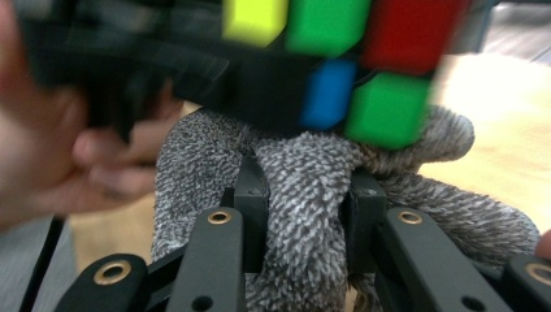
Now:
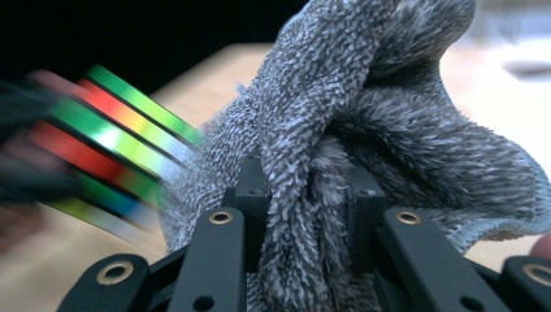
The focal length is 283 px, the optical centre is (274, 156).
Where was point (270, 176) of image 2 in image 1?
moved
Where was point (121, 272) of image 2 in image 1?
on the gripper
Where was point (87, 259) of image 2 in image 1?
hidden
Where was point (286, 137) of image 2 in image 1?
moved
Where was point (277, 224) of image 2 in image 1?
moved
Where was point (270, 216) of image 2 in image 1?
moved
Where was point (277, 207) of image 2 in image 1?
moved
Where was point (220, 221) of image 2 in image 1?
on the gripper
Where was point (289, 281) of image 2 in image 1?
moved
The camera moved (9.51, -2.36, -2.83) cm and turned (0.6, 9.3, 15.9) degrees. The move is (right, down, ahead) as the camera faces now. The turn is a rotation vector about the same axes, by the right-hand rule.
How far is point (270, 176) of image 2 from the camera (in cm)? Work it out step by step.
In image 1: it moved, so can't triangulate
Estimated depth ~ 8.0 cm
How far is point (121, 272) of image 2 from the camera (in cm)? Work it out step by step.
In image 1: it moves with the camera, so can't triangulate
Estimated depth ~ 5.6 cm
